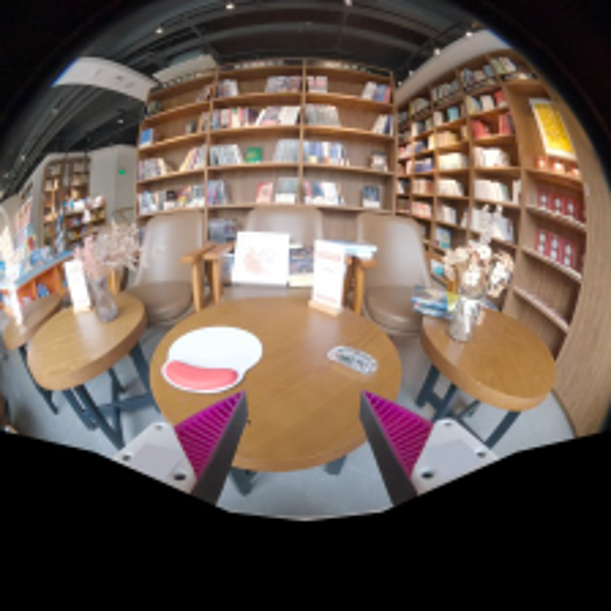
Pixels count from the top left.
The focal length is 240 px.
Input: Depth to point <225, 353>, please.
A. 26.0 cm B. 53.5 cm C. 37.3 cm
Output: B. 53.5 cm
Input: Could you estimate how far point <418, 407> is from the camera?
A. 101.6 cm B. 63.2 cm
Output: A. 101.6 cm
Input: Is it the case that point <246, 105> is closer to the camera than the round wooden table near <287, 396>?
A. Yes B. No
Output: B. No
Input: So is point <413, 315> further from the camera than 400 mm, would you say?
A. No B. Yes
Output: B. Yes
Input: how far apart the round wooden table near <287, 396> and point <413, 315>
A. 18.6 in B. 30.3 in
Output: B. 30.3 in
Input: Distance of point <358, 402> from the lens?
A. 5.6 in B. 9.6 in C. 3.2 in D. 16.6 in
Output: D. 16.6 in
